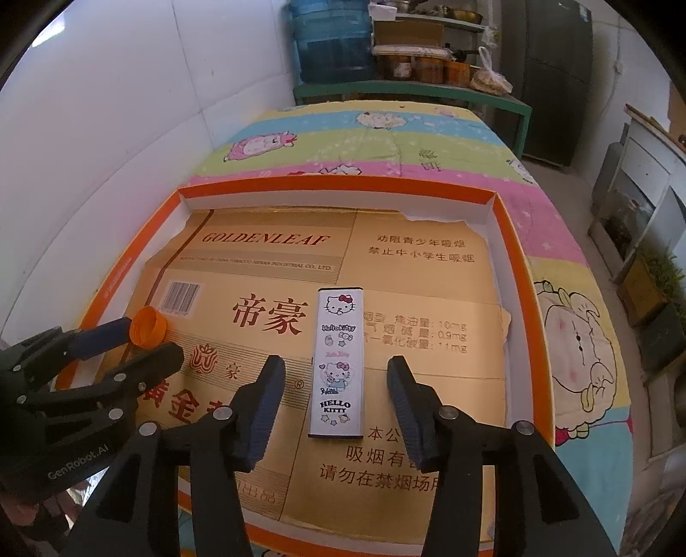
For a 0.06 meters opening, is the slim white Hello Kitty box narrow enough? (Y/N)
Y
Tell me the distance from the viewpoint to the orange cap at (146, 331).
About 0.147 meters.
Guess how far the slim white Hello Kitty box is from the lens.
Estimated at 0.112 meters.
